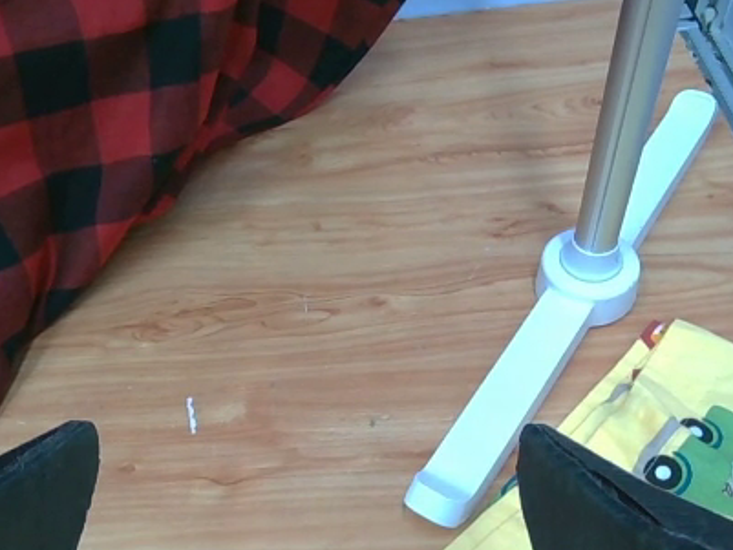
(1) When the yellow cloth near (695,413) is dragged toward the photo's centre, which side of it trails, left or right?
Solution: right
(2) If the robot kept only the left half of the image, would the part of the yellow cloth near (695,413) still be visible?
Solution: no
